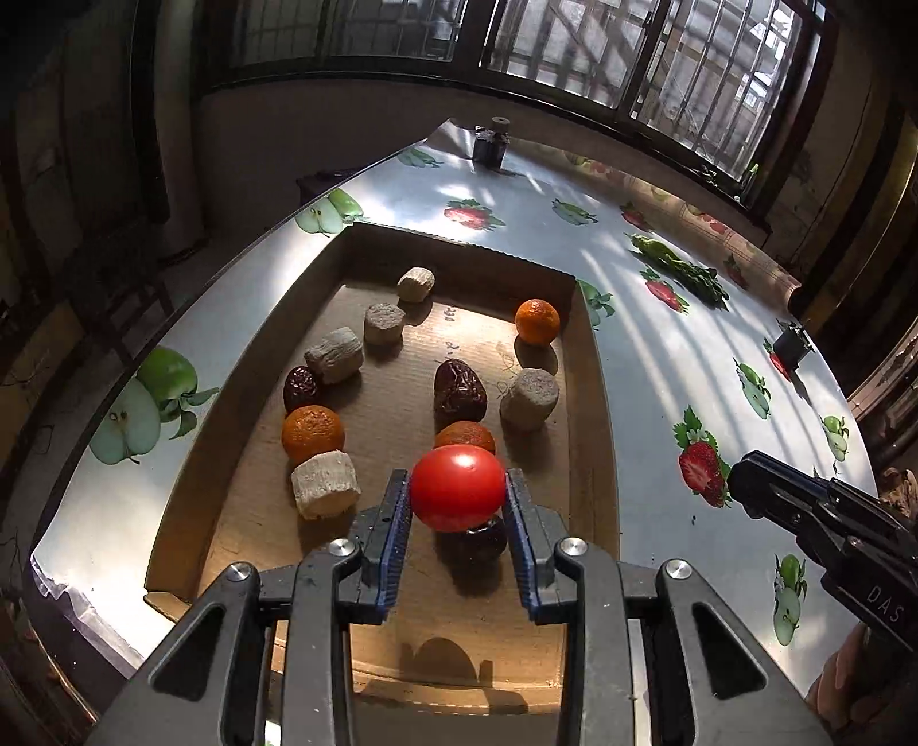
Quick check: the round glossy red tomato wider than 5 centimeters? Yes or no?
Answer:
no
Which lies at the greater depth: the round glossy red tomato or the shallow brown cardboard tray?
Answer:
the shallow brown cardboard tray
